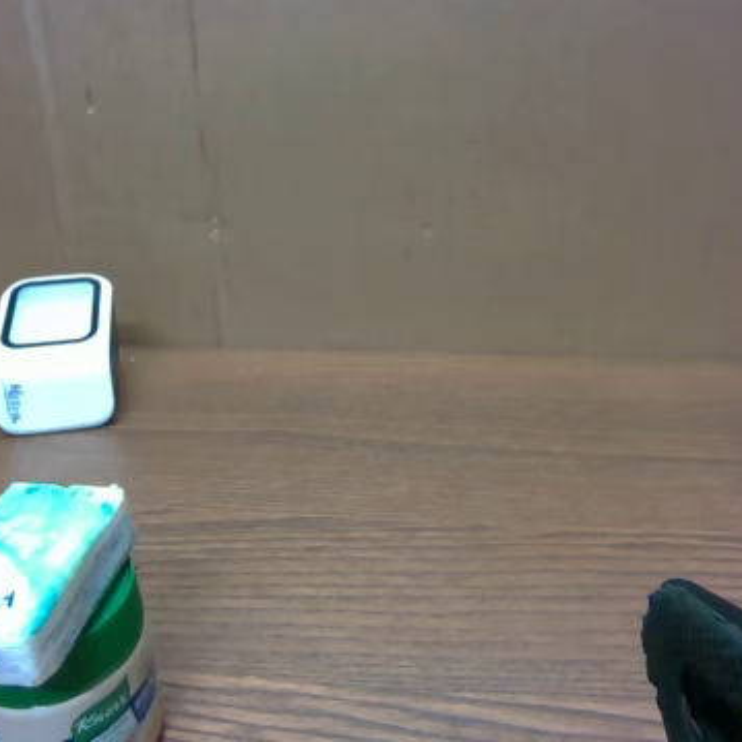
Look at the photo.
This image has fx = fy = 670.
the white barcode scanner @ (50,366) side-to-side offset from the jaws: left by 8.1 in
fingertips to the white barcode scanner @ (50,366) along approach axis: 14.7 in
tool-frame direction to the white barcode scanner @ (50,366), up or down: down
